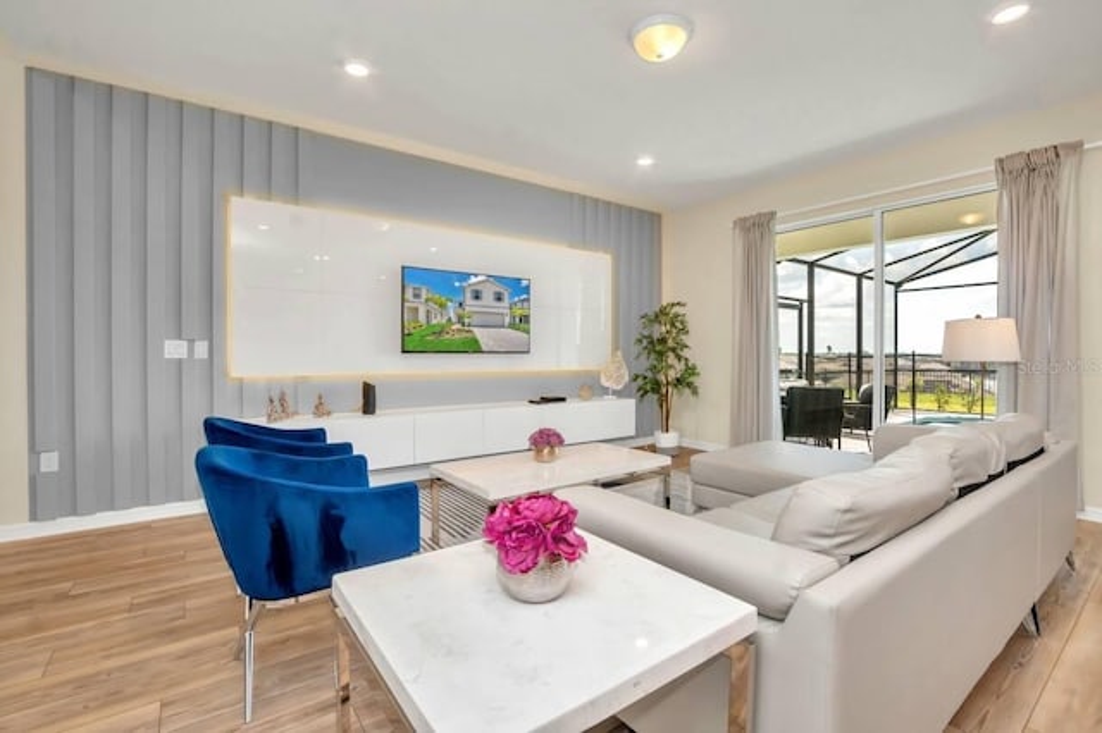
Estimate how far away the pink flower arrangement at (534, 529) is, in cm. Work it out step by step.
Edge pixels: (483, 536), (578, 515)
Actual size ≈ 20.6 cm
Size in pixels = √((578 - 483)² + (536 - 515)²) = 97 px
Focal length ≈ 530 px
Distance from the camera = focal length · actual size / size in pixels = 530 · 20.6 / 97 = 112.6 cm
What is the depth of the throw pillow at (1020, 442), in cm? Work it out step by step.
Edge pixels: (1018, 413), (1018, 465)
Actual size ≈ 21.0 cm
Size in pixels = 465 - 413 = 52 px
Distance from the camera = focal length · actual size / size in pixels = 530 · 21.0 / 52 = 214.0 cm
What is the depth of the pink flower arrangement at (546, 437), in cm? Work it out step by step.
Edge pixels: (528, 440), (564, 438)
Actual size ≈ 21.1 cm
Size in pixels = √((564 - 528)² + (440 - 438)²) = 36 px
Distance from the camera = focal length · actual size / size in pixels = 530 · 21.1 / 36 = 310.6 cm
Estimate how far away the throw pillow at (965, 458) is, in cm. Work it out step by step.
Edge pixels: (910, 444), (1000, 445)
Actual size ≈ 28.5 cm
Size in pixels = √((1000 - 910)² + (445 - 444)²) = 90 px
Distance from the camera = focal length · actual size / size in pixels = 530 · 28.5 / 90 = 167.8 cm
